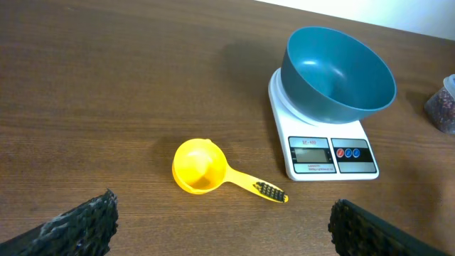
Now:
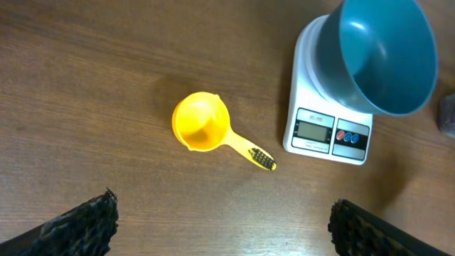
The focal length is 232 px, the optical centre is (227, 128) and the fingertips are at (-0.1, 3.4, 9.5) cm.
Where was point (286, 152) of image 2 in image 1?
[294, 182]
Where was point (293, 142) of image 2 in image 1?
[296, 169]
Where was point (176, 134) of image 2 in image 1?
[177, 181]
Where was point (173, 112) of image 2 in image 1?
[172, 164]
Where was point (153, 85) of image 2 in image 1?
[152, 148]
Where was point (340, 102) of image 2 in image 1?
[325, 120]
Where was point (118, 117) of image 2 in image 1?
[123, 181]
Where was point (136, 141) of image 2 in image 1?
[143, 200]
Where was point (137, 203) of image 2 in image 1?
out of view
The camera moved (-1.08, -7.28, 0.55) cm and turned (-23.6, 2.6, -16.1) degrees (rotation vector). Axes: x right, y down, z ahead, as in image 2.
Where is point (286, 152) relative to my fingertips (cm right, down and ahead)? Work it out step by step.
Match in image 1: (294, 182)
Lens distortion: small
With the camera's turn undone = (294, 182) rotated by (23.6, -2.6, 16.1) degrees = (278, 101)
Disparity in y = 101 − 152 = -51 px
Pixels from centre = 101 − 128 = -27 px
Depth = (focal length × move down − pixels from centre × move ahead) ÷ disparity = (232 × (-7.28) − (-27) × 0.55) ÷ (-51) = (-1688.96 − (-14.85)) ÷ (-51) = -1674.11 ÷ (-51) = 32.8 cm
Right of the camera = (x − centre x) × depth ÷ focal length = (286 − 227) × 32.8 ÷ 232 = 8.3 cm
Down from the camera = (y − centre y) × depth ÷ focal length = (152 − 128) × 32.8 ÷ 232 = 3.4 cm
From the fingertips = (right, down, depth) − fingertips = (8.3, 3.4, 32.8) − (-0.1, 3.4, 9.5) = (8.4, 0.0, 23.3) cm
Is that point where the fingertips would close? no
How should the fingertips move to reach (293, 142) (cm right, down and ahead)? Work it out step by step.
Match in image 1: (296, 169)
Lens distortion: small
With the camera's turn undone = (296, 169) rotated by (23.6, -2.6, 16.1) degrees = (284, 89)
Disparity in y = 89 − 142 = -53 px
Pixels from centre = 89 − 128 = -39 px
Depth = (focal length × move down − pixels from centre × move ahead) ÷ disparity = (232 × (-7.28) − (-39) × 0.55) ÷ (-53) = (-1688.96 − (-21.45)) ÷ (-53) = -1667.51 ÷ (-53) = 31.5 cm
Right of the camera = (x − centre x) × depth ÷ focal length = (293 − 227) × 31.5 ÷ 232 = 9.0 cm
Down from the camera = (y − centre y) × depth ÷ focal length = (142 − 128) × 31.5 ÷ 232 = 1.9 cm
From the fingertips = (right, down, depth) − fingertips = (9.0, 1.9, 31.5) − (-0.1, 3.4, 9.5) = (9.1, -1.5, 22.0) cm
Is that point where the fingertips would close? no
